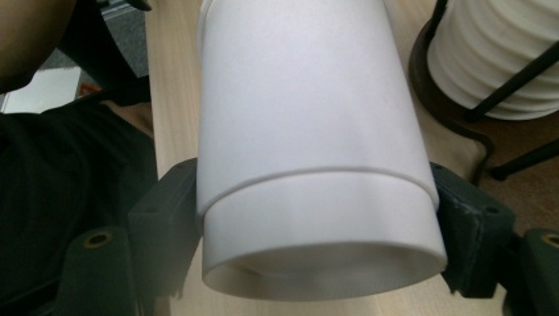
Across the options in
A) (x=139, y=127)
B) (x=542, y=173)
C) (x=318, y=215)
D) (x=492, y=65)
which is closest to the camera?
(x=318, y=215)

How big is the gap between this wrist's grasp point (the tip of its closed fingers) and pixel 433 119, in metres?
0.129

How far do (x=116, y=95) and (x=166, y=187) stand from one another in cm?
36.5

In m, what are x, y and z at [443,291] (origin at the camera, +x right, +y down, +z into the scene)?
(0.094, 0.077, 0.162)

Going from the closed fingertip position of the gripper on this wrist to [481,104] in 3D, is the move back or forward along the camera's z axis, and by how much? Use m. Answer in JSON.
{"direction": "forward", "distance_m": 0.049}

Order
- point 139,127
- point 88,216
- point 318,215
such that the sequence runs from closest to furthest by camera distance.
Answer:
point 318,215
point 88,216
point 139,127

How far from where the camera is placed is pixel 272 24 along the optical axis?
0.231 feet

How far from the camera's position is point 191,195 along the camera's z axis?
0.233 feet

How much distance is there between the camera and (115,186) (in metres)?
0.256

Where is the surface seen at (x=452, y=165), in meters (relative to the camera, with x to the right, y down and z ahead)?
(0.111, 0.005, 0.182)

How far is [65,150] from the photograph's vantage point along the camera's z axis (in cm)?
26.0

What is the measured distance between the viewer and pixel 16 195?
0.226 meters

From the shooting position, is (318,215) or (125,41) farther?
(125,41)

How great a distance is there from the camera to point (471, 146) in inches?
7.22

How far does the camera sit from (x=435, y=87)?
0.614ft

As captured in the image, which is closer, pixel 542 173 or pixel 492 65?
pixel 492 65

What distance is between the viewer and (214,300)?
18.1 cm

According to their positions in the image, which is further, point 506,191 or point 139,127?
point 139,127

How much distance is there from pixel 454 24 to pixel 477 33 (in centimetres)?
1.9

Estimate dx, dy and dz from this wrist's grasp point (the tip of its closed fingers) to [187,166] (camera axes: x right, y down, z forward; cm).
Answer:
(-3.4, -0.4, -3.2)

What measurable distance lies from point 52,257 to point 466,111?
306 millimetres

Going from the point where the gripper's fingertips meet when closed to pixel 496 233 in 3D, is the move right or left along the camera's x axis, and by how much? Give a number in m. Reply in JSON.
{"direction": "right", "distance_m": 0.036}

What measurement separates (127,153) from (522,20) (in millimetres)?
299

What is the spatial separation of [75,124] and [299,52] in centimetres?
30.5

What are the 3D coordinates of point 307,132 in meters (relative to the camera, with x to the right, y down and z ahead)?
(0.005, -0.005, 0.055)

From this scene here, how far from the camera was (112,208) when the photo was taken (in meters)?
0.246

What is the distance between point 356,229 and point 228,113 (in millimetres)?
38
